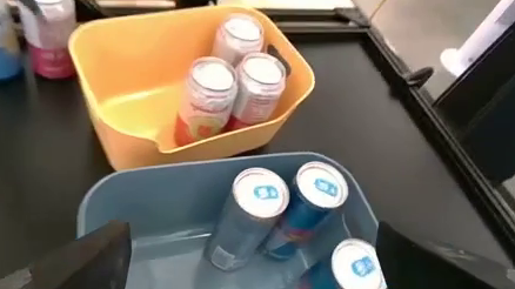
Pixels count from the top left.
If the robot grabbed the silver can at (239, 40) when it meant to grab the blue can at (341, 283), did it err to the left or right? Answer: left
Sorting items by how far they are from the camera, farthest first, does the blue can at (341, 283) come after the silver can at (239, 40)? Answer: yes
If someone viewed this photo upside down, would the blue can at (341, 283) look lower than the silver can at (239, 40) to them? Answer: no
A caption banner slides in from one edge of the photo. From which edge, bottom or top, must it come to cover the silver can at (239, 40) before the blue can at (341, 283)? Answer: top
